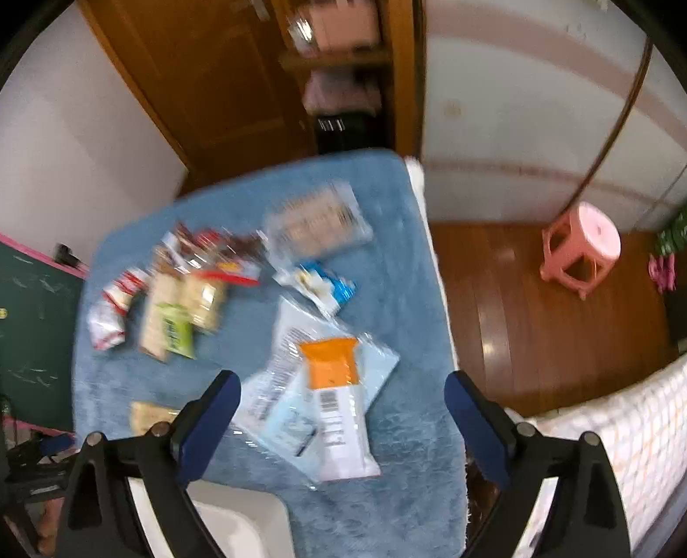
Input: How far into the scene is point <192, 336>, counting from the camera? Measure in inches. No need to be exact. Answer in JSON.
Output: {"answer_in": 11}
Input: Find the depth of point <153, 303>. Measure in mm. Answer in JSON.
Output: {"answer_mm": 295}
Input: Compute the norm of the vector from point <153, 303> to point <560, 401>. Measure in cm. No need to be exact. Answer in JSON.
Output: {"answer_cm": 125}
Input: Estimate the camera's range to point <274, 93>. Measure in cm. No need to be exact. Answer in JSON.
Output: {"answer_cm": 107}
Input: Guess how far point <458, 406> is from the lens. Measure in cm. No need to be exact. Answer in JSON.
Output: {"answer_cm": 9}
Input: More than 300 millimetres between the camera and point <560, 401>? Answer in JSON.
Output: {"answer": true}
